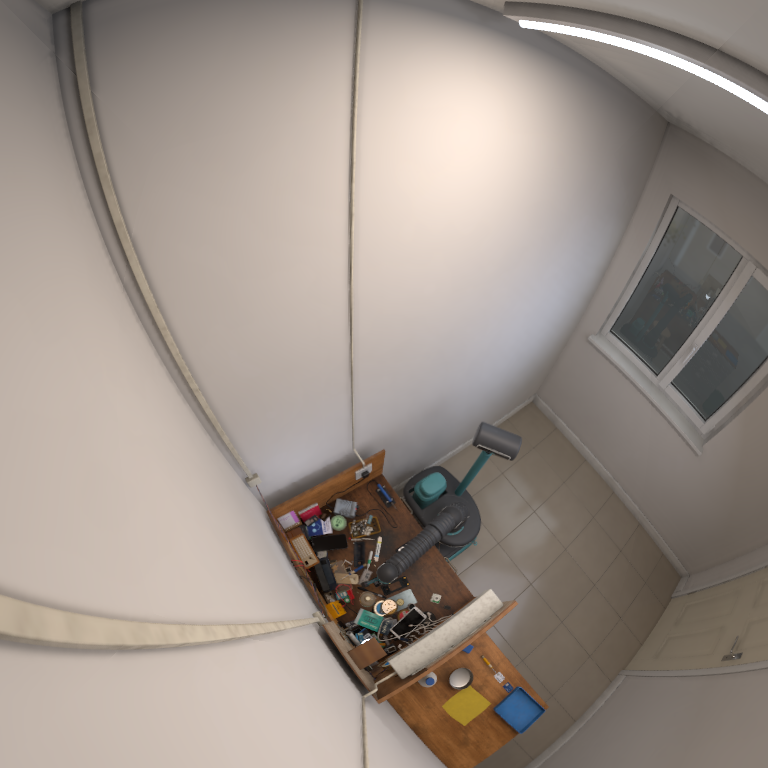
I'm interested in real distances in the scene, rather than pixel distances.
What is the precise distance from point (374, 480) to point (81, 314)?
1.495 m

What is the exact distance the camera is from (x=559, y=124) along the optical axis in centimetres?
72.2

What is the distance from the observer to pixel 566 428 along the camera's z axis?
8.841 feet

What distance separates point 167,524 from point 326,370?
71.8cm

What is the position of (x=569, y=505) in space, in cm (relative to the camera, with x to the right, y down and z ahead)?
(149.0, 97.6, 233.5)

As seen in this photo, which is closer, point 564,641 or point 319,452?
point 319,452

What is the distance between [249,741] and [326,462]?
1.278 metres

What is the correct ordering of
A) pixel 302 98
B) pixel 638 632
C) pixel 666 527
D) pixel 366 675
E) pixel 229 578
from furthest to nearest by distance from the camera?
1. pixel 666 527
2. pixel 638 632
3. pixel 366 675
4. pixel 302 98
5. pixel 229 578

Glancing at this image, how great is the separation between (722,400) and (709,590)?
7.145 ft

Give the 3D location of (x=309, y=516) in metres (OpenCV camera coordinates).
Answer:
(-0.344, 0.611, 1.464)

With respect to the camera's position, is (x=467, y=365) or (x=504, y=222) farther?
(x=467, y=365)

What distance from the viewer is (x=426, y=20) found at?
1.204 ft

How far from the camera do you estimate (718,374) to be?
241.9 centimetres

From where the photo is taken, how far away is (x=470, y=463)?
8.359 feet

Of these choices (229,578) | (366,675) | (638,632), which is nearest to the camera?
(229,578)

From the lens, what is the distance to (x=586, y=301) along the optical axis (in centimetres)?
199.3

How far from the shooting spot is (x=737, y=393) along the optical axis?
4.225ft

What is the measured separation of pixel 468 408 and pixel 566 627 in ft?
5.852

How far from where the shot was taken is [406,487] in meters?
2.033

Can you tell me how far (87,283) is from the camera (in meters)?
0.284

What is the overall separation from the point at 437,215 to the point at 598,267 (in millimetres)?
1519

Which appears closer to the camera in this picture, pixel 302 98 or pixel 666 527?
pixel 302 98

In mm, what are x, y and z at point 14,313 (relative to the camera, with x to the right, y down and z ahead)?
(-246, -47, 126)
